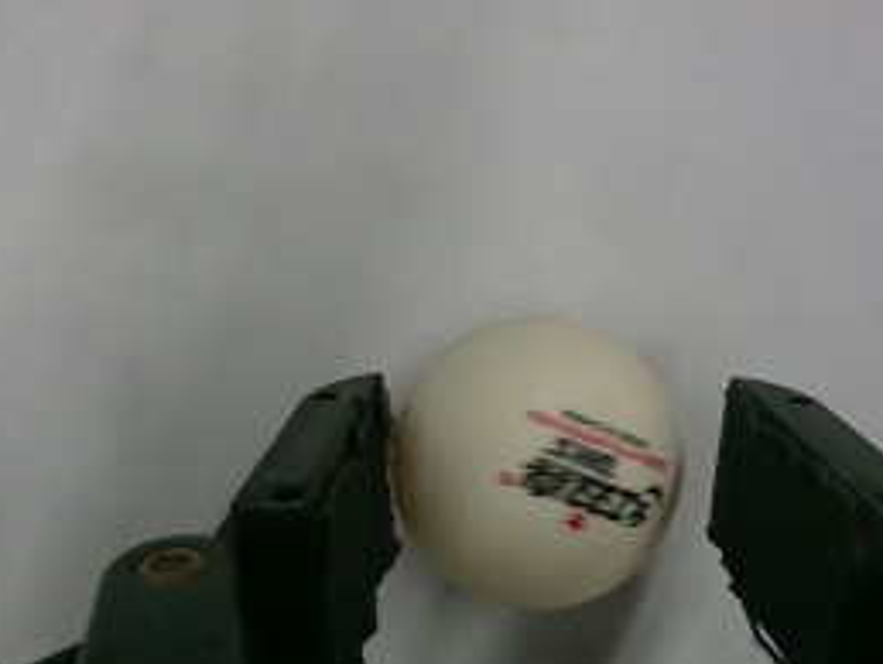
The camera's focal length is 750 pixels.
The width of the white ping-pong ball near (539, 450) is 36 millimeters.
